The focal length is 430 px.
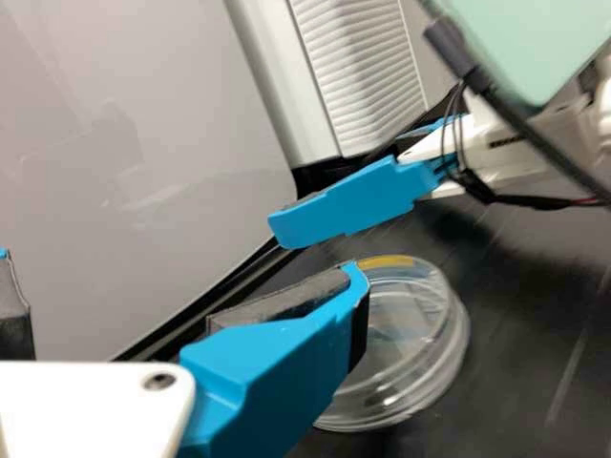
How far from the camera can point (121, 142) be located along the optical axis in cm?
28.8

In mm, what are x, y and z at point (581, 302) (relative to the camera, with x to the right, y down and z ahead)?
(118, 33, 182)

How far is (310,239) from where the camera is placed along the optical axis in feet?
0.879

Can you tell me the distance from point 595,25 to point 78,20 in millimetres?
283

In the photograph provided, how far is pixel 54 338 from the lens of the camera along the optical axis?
0.256 m

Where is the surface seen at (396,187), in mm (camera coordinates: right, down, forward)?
(51, -21, 234)

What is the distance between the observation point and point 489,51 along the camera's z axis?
127 mm

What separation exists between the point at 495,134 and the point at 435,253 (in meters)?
0.084

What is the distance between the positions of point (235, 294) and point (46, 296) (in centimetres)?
12.5

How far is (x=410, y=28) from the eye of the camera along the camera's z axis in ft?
1.515

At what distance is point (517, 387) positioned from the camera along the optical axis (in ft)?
0.513

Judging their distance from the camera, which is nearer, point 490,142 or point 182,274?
point 490,142

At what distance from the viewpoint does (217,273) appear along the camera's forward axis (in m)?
0.335

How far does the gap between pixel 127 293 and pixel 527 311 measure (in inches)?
9.28

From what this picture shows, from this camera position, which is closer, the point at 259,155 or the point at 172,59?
the point at 172,59

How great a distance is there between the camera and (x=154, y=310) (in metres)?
0.299

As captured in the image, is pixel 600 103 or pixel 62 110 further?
pixel 62 110
